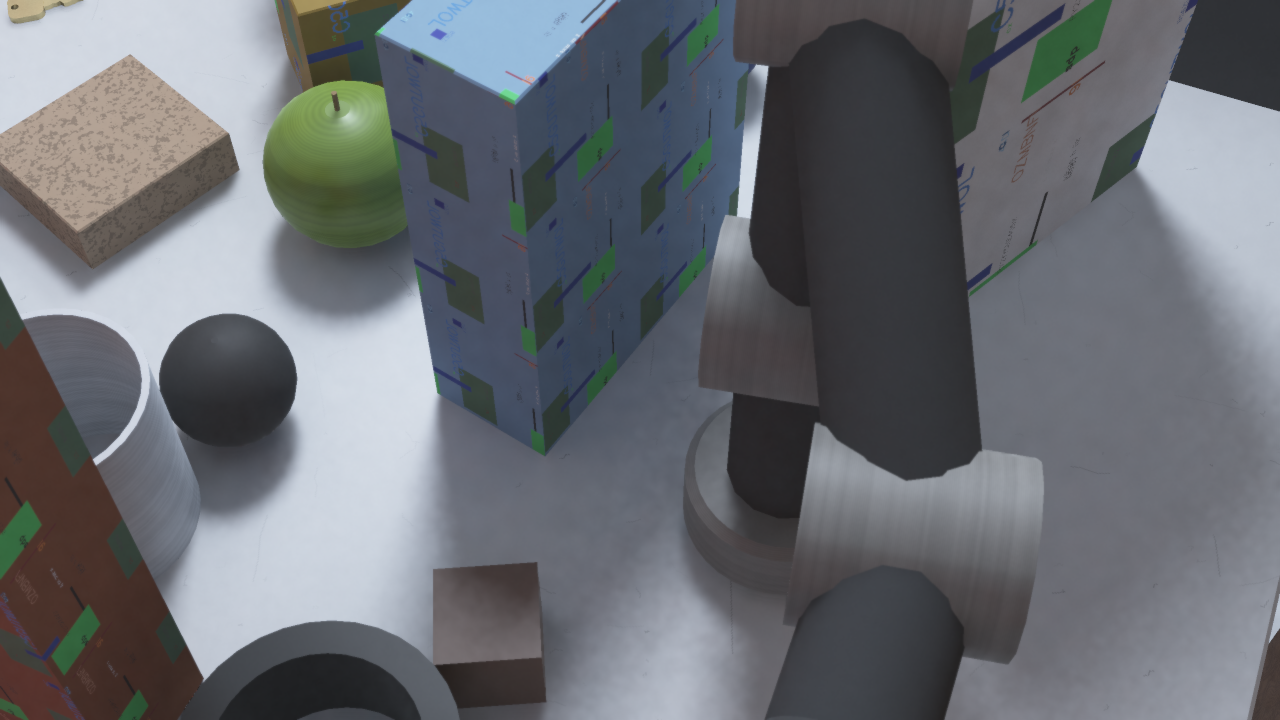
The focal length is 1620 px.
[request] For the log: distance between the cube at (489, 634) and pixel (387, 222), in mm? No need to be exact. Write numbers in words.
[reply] Two hundred sixteen millimetres.
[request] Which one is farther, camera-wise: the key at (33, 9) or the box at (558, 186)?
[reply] The key.
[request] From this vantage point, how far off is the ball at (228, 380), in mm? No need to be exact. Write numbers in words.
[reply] Six hundred fifty-seven millimetres.
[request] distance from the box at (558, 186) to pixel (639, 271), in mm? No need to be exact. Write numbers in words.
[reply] One hundred fourteen millimetres.
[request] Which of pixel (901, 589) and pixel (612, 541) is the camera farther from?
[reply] Pixel (612, 541).
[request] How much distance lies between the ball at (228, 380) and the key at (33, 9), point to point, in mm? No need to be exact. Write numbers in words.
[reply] Three hundred seventeen millimetres.
